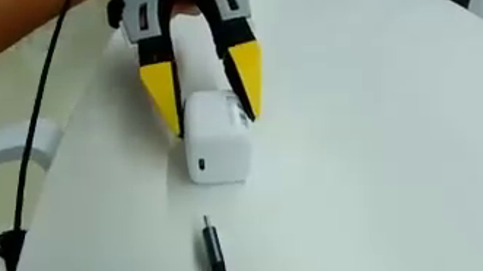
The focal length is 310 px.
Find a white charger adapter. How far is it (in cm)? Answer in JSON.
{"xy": [216, 123], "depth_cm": 16.7}
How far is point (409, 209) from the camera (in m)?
0.170
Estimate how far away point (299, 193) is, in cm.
18.0
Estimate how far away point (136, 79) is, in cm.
28.0
